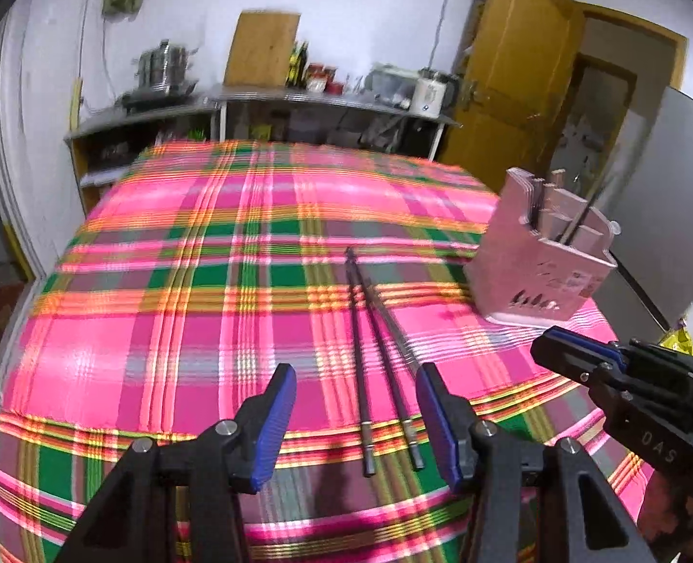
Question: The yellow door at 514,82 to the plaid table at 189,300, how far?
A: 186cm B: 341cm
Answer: A

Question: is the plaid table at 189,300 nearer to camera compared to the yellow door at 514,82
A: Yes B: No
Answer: A

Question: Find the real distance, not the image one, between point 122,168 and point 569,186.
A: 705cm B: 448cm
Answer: B

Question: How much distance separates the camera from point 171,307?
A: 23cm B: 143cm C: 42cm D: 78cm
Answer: A

